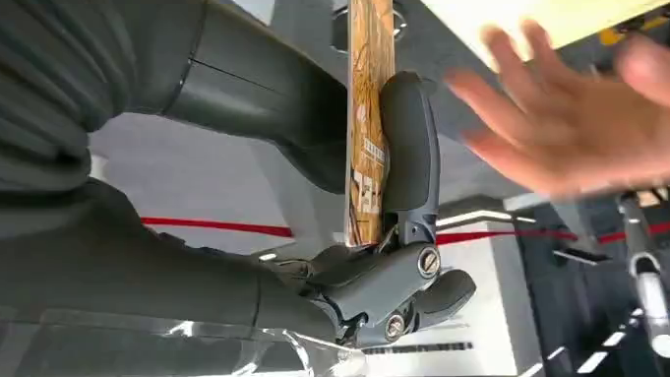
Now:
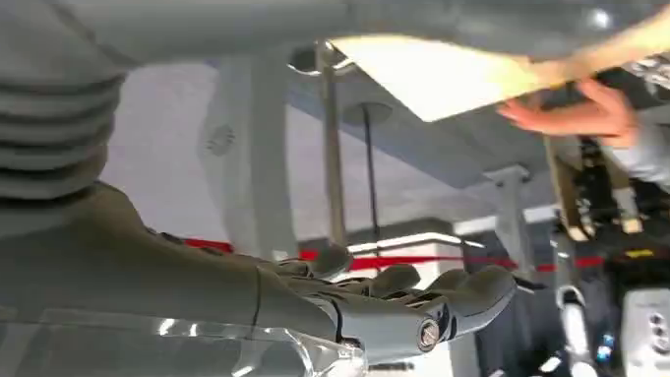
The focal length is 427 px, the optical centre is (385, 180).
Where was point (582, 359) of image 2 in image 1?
[663, 331]
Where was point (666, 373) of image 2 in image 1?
out of view
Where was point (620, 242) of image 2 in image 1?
out of view
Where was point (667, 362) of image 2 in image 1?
out of view
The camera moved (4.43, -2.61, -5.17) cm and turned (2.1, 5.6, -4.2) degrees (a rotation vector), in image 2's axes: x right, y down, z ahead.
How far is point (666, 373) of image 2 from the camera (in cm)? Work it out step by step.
In image 1: out of view, so can't triangulate
Depth by eye ≈ 148.1 cm
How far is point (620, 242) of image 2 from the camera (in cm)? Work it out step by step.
In image 1: out of view, so can't triangulate
Depth by eye ≈ 166.6 cm
